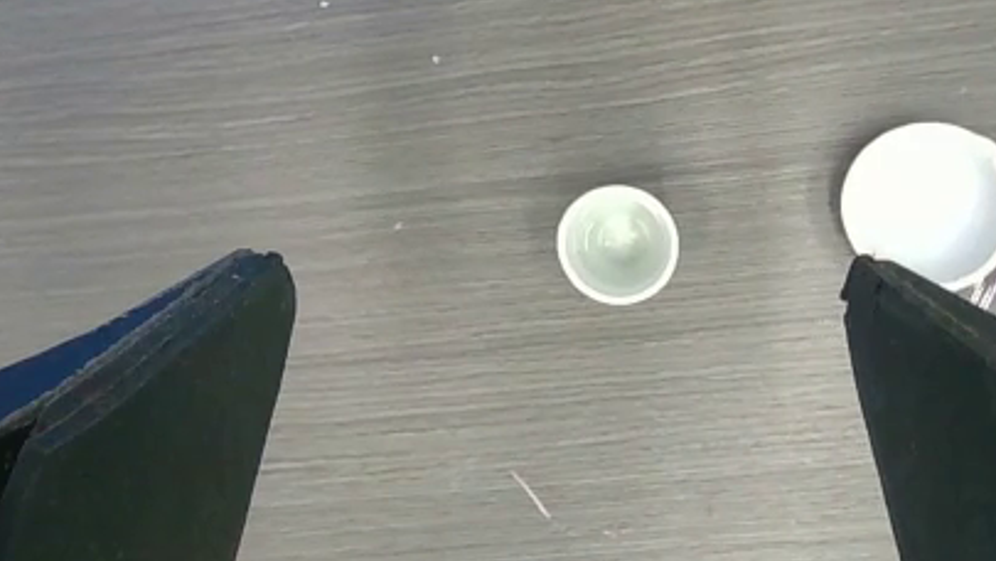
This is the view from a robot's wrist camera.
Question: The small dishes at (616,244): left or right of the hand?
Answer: right

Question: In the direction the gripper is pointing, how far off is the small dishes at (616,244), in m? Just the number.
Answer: 0.137

